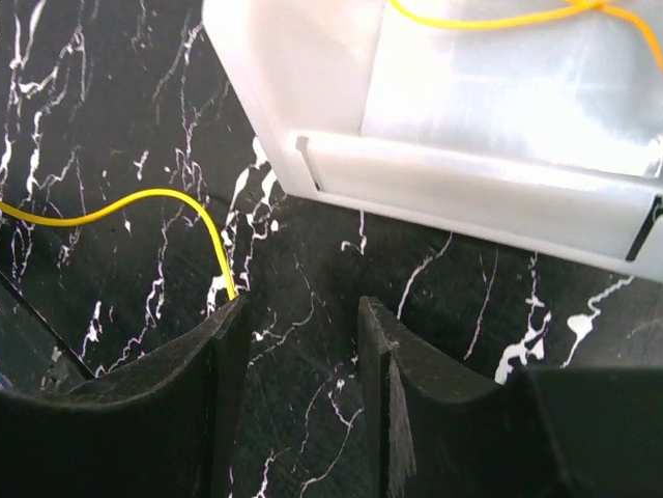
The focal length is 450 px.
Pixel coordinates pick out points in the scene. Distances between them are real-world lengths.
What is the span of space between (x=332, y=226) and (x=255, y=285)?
4.8 centimetres

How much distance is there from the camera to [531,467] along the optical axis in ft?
0.12

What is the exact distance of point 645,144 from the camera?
0.430 feet

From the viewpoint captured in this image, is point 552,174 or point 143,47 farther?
point 143,47

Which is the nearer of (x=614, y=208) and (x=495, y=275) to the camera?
(x=614, y=208)

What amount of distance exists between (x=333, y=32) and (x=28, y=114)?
0.24 meters

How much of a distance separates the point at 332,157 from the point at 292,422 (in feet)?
0.41

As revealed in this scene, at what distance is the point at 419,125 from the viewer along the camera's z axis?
0.16m

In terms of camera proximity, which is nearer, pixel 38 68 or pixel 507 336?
pixel 507 336

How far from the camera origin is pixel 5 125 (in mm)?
298

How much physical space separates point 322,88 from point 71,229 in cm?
20.4

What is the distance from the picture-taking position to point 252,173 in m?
0.20

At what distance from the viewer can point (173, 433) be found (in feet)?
0.23

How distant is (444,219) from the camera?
13.1 cm

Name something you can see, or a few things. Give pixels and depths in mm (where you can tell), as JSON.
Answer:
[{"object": "loose yellow cable", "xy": [116, 206]}, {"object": "white bin", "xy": [465, 176], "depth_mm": 118}]

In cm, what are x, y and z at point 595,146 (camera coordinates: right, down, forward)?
(8.0, -3.1, 13.7)

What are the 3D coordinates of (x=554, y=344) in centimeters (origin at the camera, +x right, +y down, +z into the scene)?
(7.4, 3.2, 14.8)

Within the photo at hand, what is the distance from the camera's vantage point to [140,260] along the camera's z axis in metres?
0.24
